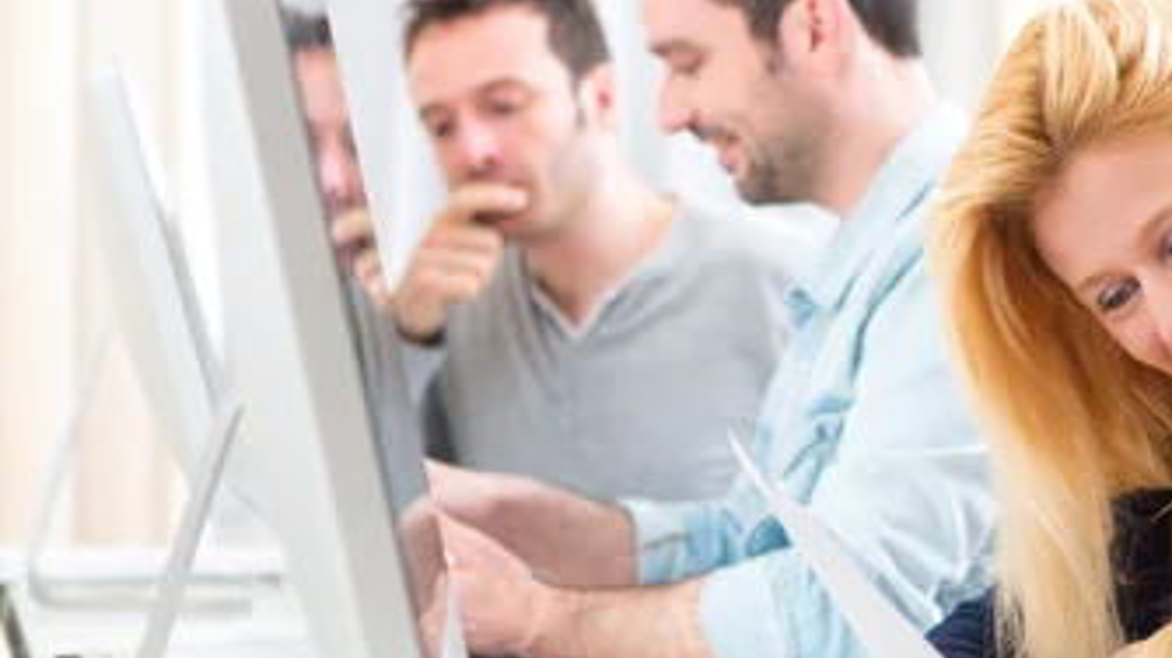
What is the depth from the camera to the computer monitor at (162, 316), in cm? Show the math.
Edge pixels: (108, 68), (250, 513)
Real span across the view ≈ 32.7 cm
Span in pixels = √((250 − 108)² + (513 − 68)²) = 467 px
Focal length ≈ 4630 px
Depth = focal length × real span ÷ span in pixels = 4630 × 32.7 ÷ 467 = 324.2 cm
